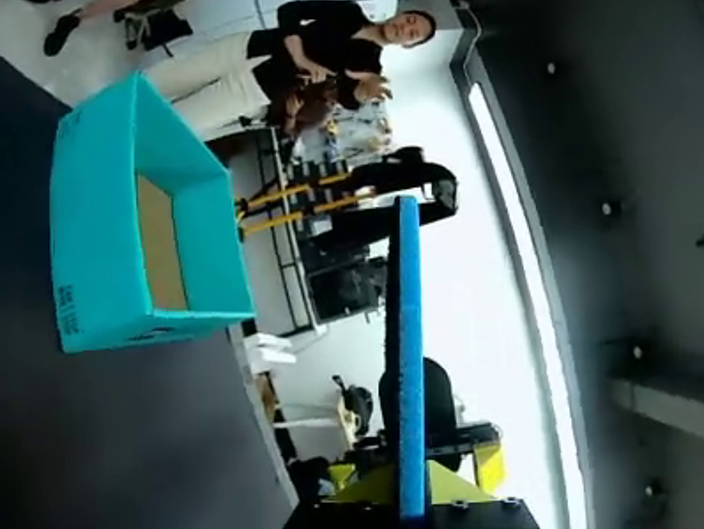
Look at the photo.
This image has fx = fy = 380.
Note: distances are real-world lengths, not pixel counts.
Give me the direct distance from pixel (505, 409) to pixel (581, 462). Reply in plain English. Estimated: 0.91 meters.
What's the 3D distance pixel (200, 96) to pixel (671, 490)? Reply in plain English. The distance is about 4.40 meters.
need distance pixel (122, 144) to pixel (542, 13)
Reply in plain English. Around 3.75 meters.
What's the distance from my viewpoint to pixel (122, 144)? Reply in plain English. Estimated at 0.34 meters.
